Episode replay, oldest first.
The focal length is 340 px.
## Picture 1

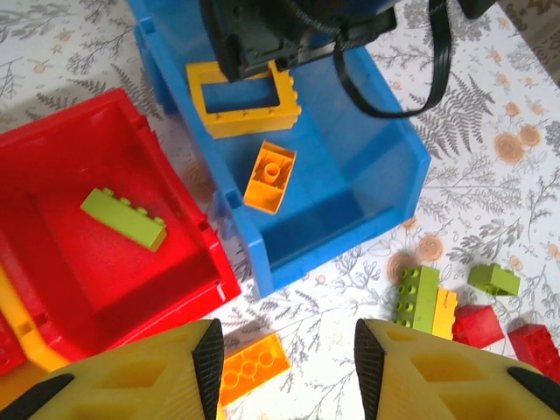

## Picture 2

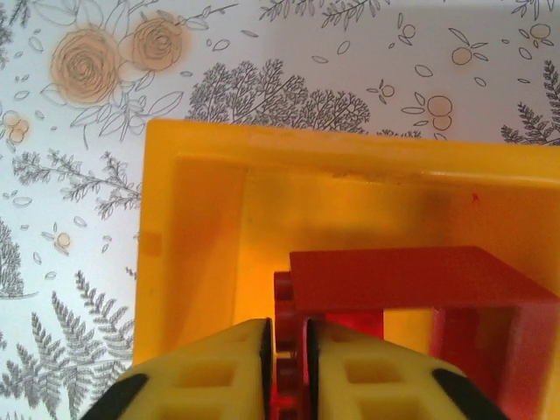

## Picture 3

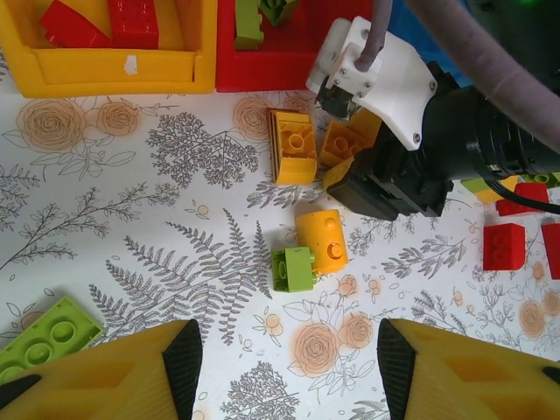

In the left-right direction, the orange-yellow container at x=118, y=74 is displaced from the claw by 108 millimeters to the left.
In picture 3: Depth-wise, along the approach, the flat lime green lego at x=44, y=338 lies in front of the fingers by 76 millimeters.
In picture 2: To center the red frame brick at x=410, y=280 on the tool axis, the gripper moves 32 millimeters to the right and 16 millimeters up.
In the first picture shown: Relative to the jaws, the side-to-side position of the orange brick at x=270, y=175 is 14 millimeters to the left.
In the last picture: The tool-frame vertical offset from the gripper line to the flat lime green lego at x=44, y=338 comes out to 83 millimeters down.
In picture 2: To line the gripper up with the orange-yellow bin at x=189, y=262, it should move 32 millimeters to the left and 10 millimeters up.
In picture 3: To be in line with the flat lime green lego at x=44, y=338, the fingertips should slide 143 millimeters to the left.
